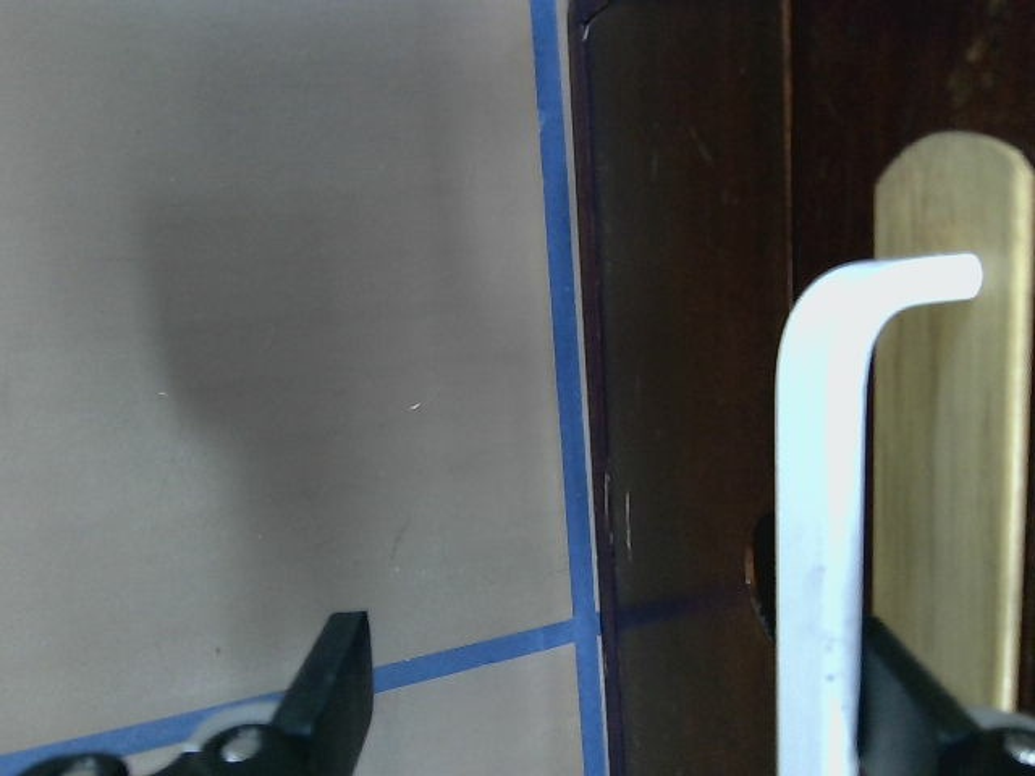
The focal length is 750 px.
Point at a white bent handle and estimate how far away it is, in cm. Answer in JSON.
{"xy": [838, 316], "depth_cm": 12.1}
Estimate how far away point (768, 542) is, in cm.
19.5
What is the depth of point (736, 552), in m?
0.210
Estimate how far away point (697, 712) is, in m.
0.239
